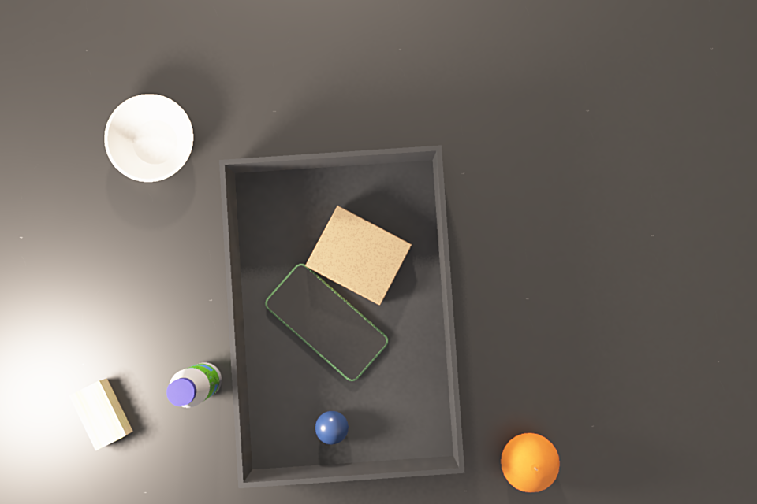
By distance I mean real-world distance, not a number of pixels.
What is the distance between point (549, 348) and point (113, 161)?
22.96 inches

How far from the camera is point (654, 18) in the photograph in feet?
3.507

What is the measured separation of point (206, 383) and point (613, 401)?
19.57 inches

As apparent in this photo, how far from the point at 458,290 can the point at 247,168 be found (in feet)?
0.985

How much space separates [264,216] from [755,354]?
0.636 meters

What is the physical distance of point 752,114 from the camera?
1.064m

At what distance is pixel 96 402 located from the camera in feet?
3.330

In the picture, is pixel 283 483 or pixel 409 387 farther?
pixel 409 387

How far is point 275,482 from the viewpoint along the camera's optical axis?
0.967 metres

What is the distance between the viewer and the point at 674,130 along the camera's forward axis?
1.062m

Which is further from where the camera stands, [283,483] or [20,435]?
[20,435]

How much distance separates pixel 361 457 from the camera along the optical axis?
1039mm

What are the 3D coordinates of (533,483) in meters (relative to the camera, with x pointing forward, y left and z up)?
(0.983, -0.181, -0.271)

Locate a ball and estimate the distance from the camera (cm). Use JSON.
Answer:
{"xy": [331, 428], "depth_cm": 100.2}

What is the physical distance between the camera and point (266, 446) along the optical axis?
1040 mm

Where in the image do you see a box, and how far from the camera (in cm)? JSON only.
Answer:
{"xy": [358, 255], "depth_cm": 102.0}

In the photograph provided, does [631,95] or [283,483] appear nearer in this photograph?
[283,483]

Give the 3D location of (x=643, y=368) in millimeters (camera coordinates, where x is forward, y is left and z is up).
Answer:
(1049, -329, -146)

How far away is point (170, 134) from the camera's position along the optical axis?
105.6 centimetres
